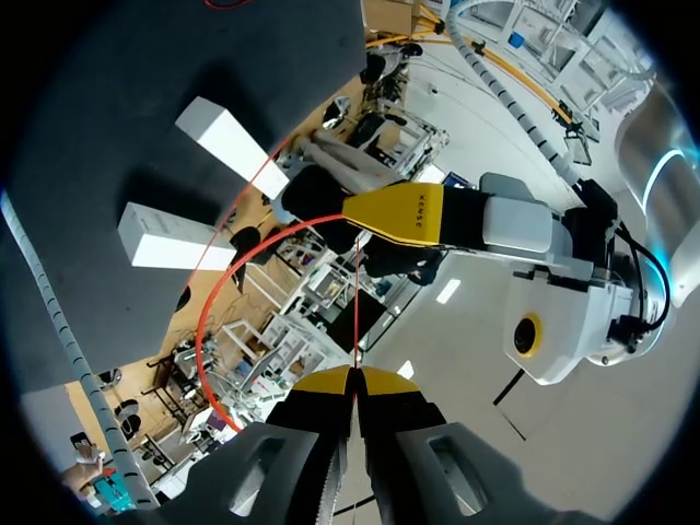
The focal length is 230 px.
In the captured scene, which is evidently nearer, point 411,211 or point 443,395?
point 411,211

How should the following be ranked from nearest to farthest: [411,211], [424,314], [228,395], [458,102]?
1. [411,211]
2. [458,102]
3. [228,395]
4. [424,314]

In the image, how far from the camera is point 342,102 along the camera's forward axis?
1629 millimetres

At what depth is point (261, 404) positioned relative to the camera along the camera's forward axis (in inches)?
89.12

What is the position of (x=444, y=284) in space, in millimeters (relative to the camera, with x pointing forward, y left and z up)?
(5090, -2052, -398)

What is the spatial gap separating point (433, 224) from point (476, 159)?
11.366 feet

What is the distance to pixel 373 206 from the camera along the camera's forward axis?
0.10 metres

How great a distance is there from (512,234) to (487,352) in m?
2.57

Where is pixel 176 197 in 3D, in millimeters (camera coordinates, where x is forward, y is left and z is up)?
(350, 368, 144)

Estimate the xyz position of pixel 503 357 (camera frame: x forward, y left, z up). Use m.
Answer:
(1.759, -1.408, -0.854)

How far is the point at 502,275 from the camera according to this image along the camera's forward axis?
2907 mm

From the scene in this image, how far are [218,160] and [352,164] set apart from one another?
138.5cm

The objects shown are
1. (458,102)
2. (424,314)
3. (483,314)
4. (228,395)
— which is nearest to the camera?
(458,102)

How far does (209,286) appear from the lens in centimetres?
194.9

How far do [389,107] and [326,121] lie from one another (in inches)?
31.78

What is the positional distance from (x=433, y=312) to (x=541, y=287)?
472.7 cm

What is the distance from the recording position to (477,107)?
6.007ft

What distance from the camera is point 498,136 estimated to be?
6.556 ft

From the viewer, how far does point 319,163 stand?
1.64 metres

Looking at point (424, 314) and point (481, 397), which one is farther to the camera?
point (424, 314)

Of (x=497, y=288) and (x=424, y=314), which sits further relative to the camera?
(x=424, y=314)

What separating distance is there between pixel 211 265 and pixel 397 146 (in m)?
3.47

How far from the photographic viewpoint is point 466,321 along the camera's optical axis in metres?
3.02
